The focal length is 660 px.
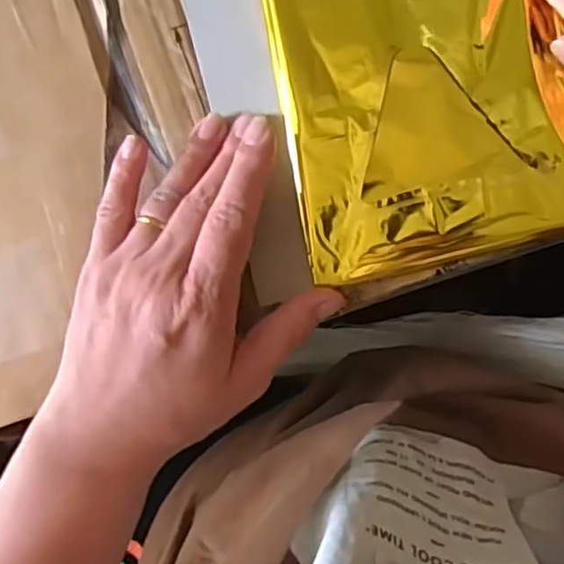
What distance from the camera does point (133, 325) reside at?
276 mm

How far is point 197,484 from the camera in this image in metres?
0.467

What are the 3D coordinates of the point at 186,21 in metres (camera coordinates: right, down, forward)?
(-0.045, -0.127, 0.319)

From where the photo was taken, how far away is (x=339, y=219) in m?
0.299

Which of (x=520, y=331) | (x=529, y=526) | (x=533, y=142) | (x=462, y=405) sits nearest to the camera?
(x=533, y=142)

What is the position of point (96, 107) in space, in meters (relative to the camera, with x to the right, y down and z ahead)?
(-0.088, -0.085, 0.325)

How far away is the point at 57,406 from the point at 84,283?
52mm

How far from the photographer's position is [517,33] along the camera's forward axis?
0.284 m

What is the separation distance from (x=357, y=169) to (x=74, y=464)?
16.8cm

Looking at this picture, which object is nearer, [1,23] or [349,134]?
[349,134]

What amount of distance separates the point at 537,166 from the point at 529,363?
0.215 m

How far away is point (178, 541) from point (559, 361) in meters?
0.286

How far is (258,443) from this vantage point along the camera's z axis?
46.1 cm

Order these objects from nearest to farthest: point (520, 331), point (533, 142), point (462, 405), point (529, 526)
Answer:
point (533, 142) → point (529, 526) → point (462, 405) → point (520, 331)

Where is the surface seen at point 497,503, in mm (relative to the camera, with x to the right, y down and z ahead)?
(110, 111, 334)

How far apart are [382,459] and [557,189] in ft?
0.512

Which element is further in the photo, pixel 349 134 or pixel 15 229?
pixel 15 229

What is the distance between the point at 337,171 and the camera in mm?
297

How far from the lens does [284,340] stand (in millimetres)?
295

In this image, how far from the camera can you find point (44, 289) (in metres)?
0.330

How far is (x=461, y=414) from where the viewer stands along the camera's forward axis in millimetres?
381

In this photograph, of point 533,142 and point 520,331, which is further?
point 520,331

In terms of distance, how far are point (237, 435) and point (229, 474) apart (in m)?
0.033
